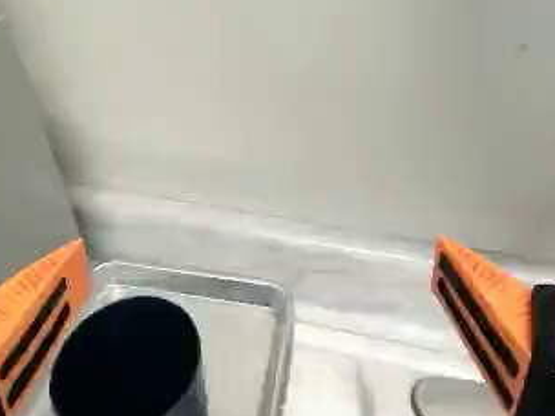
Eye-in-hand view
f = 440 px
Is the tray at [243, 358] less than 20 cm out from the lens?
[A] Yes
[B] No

[B] No

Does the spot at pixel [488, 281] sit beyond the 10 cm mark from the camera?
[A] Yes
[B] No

[A] Yes

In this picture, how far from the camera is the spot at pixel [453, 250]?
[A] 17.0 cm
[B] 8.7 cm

[A] 17.0 cm

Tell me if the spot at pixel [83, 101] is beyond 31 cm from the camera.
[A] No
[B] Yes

[B] Yes

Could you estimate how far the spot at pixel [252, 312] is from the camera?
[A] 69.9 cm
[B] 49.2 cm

[B] 49.2 cm

